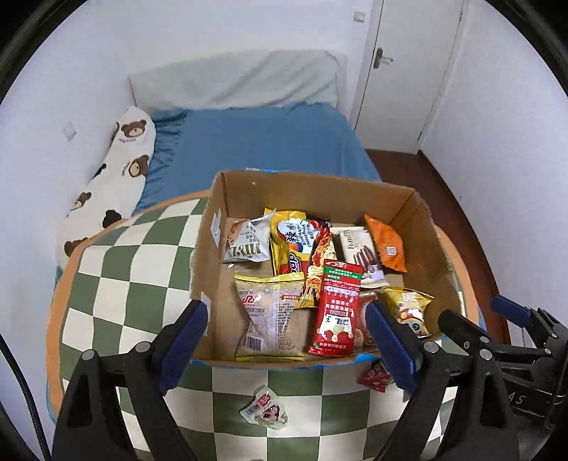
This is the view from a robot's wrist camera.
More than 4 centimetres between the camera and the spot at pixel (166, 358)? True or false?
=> true
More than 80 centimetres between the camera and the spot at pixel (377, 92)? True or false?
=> true
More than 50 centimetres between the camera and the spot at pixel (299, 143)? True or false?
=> true
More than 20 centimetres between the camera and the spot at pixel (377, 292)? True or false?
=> true
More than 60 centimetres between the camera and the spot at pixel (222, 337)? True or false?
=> false
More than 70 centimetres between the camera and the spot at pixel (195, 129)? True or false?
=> true
